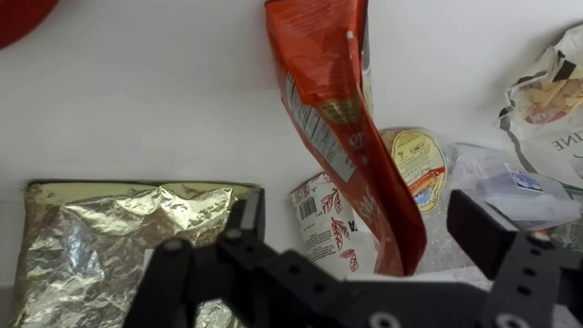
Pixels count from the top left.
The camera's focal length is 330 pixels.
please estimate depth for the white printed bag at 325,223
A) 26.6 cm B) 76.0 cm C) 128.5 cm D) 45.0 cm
D
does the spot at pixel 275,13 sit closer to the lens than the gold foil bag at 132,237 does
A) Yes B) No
A
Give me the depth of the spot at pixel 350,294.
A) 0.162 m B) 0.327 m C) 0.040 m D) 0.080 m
D
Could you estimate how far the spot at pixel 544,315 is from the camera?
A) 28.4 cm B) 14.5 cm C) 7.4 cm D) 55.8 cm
C
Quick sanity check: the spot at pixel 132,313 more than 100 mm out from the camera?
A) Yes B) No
B
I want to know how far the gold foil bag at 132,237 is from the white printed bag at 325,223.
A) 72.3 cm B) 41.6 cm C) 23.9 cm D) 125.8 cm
C
